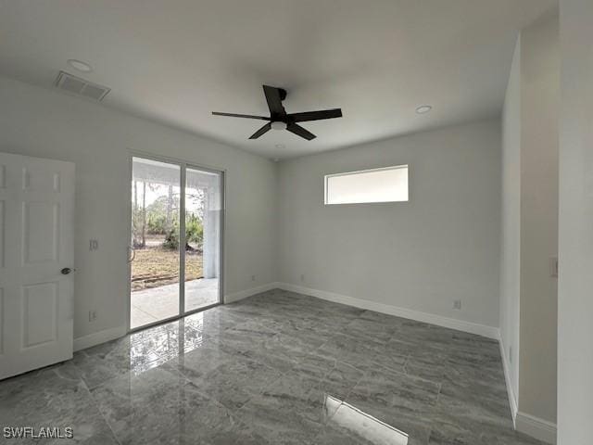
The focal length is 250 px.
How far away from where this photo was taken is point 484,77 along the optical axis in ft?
7.78

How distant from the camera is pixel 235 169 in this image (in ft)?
15.3

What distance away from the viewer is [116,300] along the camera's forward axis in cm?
318

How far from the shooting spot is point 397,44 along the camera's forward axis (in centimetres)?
196

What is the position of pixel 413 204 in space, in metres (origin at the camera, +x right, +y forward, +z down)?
(1.79, 3.87, -0.28)

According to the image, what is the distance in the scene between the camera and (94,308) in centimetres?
298

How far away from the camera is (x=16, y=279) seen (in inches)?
93.6

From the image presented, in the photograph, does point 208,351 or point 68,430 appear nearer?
point 68,430

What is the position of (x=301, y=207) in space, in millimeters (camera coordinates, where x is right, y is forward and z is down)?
(104, 5188, -313)

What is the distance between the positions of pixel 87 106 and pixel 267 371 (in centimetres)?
354

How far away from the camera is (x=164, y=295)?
12.5 feet

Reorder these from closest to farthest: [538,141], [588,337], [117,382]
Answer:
[588,337], [538,141], [117,382]

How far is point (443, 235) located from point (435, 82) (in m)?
2.07

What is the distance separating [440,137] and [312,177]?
2248mm

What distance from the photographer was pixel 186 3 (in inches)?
63.4

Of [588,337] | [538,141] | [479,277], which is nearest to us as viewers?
[588,337]

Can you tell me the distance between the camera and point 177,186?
151 inches

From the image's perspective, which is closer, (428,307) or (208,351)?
(208,351)

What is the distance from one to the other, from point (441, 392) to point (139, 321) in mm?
3645

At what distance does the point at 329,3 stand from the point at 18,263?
11.2 feet

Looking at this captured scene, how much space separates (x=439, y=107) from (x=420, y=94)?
473 mm

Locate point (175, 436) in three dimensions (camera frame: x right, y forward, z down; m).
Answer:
(-0.83, 1.73, 1.46)
